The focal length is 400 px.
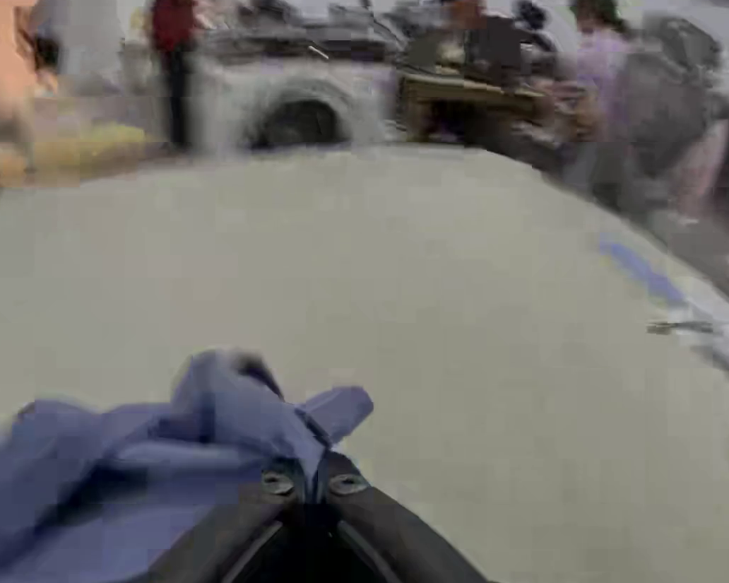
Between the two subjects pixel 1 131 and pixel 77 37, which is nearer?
pixel 1 131

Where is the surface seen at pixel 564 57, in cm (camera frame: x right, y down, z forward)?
(74.4, -81.6, 118.3)

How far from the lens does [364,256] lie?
1.584 ft

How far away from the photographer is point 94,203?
0.496 meters

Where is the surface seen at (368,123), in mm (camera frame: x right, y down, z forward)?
(23, -538, 1220)

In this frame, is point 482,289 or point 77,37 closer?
point 482,289

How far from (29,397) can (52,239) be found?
0.269m

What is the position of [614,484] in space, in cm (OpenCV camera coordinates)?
(20.8, 15.5, 26.7)

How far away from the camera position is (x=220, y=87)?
37.43 inches

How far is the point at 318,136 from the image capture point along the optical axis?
3.899 feet

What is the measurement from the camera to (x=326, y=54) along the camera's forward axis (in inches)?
39.98

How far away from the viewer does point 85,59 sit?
3.856 meters

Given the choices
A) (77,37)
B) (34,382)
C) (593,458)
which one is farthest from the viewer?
(77,37)

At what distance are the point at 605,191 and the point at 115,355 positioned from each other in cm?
138.6

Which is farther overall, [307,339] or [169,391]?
[307,339]

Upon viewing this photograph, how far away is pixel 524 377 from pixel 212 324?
287 millimetres

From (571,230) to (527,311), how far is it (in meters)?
0.355

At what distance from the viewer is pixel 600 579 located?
0.659ft

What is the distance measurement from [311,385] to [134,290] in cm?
20.2

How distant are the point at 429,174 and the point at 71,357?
0.731 m

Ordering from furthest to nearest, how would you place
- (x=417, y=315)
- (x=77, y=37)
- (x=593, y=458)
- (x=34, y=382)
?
(x=77, y=37) > (x=417, y=315) > (x=593, y=458) > (x=34, y=382)

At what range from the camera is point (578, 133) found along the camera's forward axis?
1180 mm

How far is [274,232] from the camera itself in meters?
0.497
